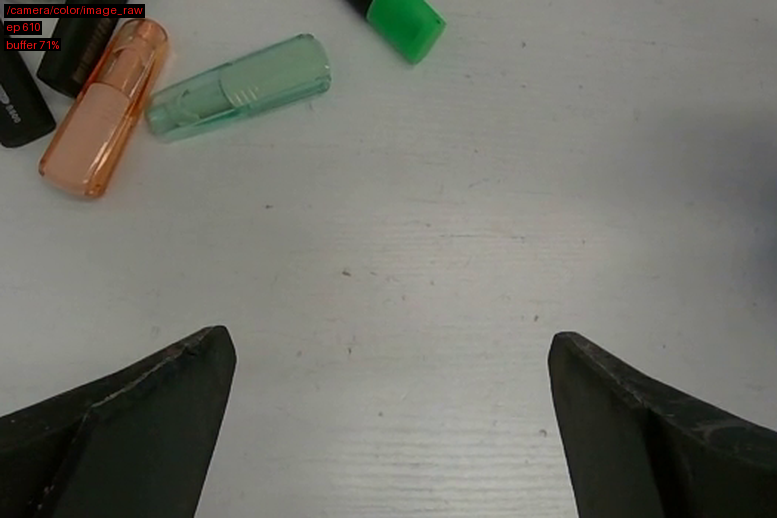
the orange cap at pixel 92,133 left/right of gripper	left
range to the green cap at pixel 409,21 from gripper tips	18cm
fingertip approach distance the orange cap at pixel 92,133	12cm
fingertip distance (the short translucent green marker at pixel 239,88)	17cm
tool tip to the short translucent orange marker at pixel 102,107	18cm
